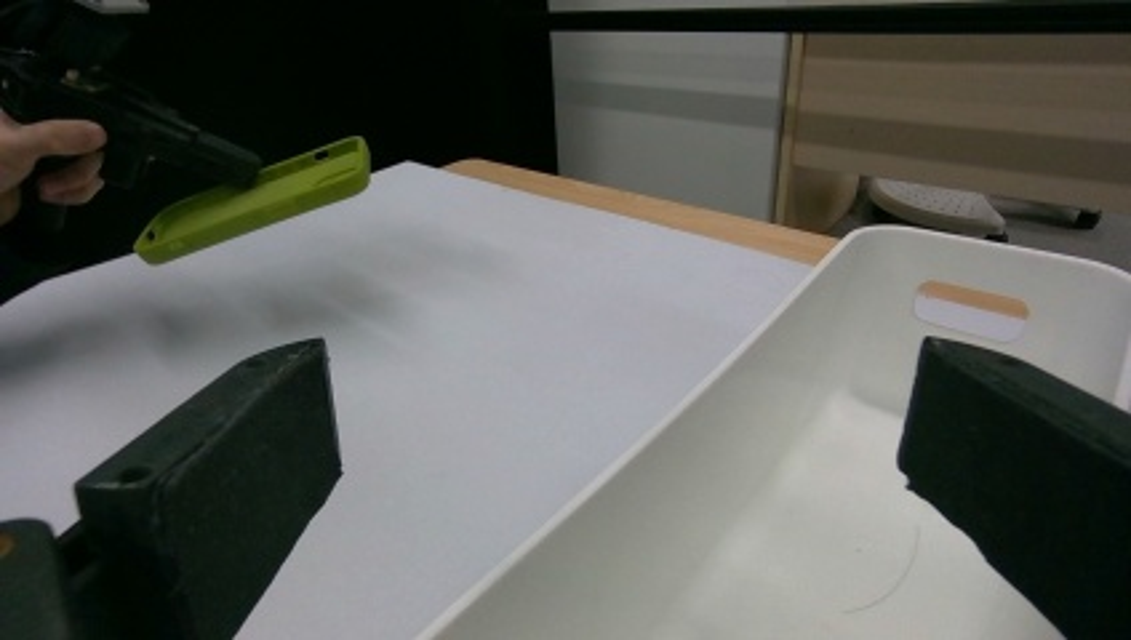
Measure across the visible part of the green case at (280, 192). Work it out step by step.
Physical span: about 15.5 cm
Opposite edges: (133, 245), (369, 160)
Apparent span = sqrt((369 - 133)^2 + (245 - 160)^2) = 251 px
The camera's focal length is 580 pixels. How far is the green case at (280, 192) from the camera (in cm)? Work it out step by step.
Depth = focal length * physical span / apparent span = 580 * 15.5 / 251 = 35.8 cm
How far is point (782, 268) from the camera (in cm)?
42.6
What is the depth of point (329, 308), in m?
0.435
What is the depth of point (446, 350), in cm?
37.3
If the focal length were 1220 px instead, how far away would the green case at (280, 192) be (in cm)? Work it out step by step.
Depth = focal length * physical span / apparent span = 1220 * 15.5 / 251 = 75.3 cm
